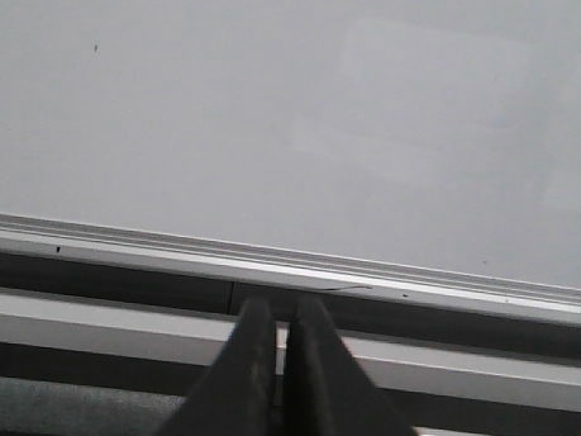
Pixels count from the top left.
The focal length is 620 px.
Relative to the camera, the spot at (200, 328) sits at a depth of 33 cm.
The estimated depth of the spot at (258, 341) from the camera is 9 cm.
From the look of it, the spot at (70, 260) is 30 cm from the camera.
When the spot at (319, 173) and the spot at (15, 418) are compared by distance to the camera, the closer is the spot at (319, 173).
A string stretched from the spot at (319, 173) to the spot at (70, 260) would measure 13 cm.
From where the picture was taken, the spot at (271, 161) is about 28 cm away.
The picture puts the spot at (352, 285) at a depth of 31 cm.
